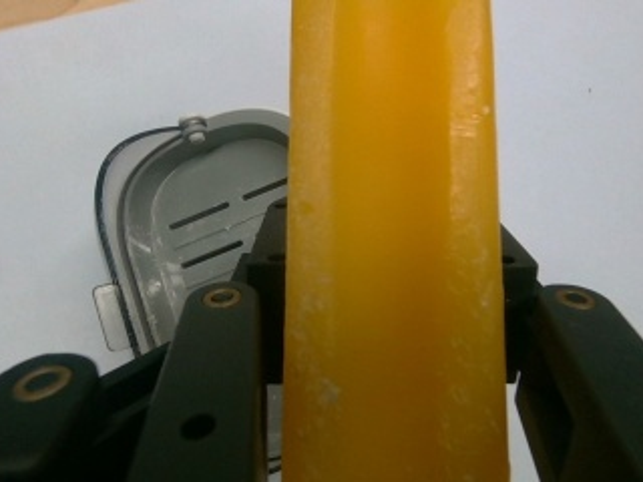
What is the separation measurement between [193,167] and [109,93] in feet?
0.25

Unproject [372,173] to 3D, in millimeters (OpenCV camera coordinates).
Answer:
(9, -11, 72)

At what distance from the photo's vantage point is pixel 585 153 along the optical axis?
0.24 metres

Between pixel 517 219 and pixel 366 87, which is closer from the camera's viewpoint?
pixel 366 87

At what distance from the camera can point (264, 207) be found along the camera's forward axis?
17.1cm

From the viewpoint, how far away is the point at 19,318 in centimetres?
19.1

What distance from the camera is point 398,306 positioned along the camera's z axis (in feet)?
0.23

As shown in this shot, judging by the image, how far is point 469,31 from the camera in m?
0.07

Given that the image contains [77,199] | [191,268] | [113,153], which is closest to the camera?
[113,153]

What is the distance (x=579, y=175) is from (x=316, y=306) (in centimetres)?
22.6

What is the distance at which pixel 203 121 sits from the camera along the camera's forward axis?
16.4 centimetres

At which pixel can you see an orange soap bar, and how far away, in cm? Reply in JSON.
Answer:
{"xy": [392, 242], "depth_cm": 7.1}

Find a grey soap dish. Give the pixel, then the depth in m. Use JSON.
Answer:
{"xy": [185, 215], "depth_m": 0.175}

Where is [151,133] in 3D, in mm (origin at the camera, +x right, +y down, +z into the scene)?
(-59, -38, 156)

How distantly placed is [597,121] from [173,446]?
0.919 feet

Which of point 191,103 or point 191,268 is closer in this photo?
point 191,268

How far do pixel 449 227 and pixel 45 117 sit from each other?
0.691 ft

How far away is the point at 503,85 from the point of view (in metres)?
0.24

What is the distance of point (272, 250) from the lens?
91 mm
